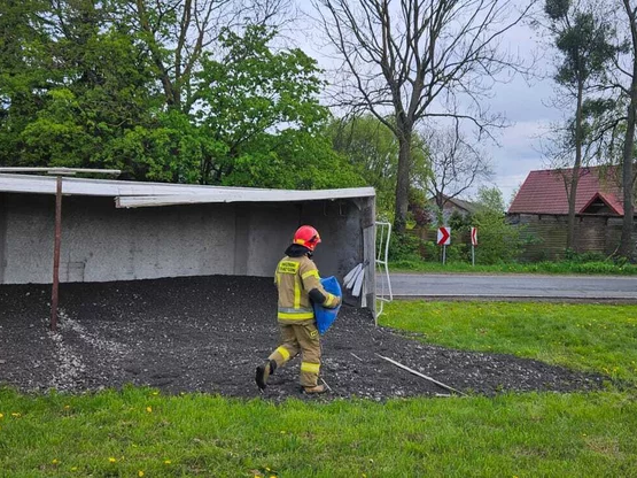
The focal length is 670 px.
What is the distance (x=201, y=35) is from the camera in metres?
23.8

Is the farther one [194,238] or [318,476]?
[194,238]

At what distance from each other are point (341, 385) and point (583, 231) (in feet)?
79.6

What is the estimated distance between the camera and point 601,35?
85.7ft

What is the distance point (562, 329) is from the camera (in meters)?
10.8

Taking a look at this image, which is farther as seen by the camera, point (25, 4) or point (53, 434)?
point (25, 4)

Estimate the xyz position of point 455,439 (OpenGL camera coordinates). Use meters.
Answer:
(1.05, -1.54, -5.09)

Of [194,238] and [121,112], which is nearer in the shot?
[194,238]

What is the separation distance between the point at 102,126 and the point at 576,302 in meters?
13.0

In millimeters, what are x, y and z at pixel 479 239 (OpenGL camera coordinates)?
(6434, -24, -26492)

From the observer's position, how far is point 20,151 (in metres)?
20.1

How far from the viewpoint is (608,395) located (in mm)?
6664

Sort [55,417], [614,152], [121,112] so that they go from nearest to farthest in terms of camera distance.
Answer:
[55,417]
[121,112]
[614,152]

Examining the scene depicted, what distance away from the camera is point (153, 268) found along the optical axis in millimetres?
11911

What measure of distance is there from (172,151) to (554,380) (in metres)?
14.6

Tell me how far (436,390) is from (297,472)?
8.90ft

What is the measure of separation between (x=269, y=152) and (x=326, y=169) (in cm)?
233

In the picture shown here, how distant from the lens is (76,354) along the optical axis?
7.40 metres

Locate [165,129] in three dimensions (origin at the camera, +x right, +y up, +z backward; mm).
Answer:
(-4179, 3012, -18704)

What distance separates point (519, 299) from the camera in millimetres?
14851

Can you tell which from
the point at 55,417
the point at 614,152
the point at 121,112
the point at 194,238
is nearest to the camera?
the point at 55,417

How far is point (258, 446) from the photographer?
485 centimetres

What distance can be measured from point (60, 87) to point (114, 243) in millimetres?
10474
